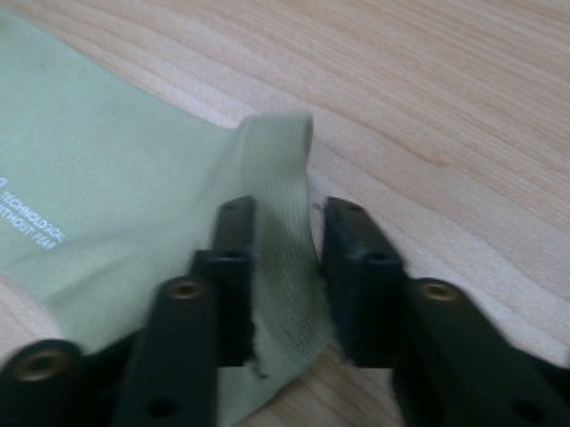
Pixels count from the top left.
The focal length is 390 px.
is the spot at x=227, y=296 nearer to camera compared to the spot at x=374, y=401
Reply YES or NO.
YES

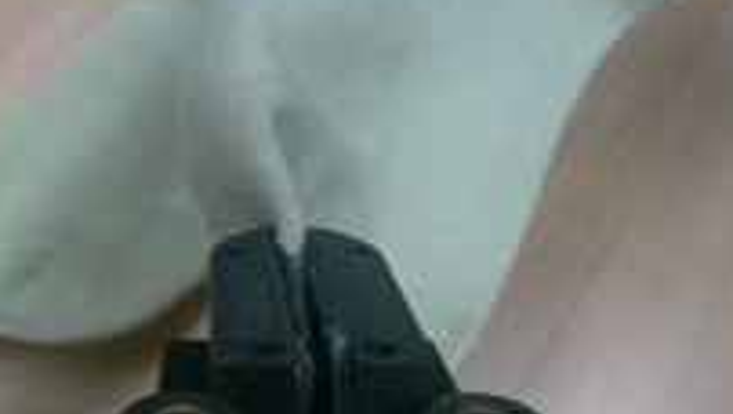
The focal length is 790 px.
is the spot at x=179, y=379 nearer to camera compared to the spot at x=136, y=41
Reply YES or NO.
YES

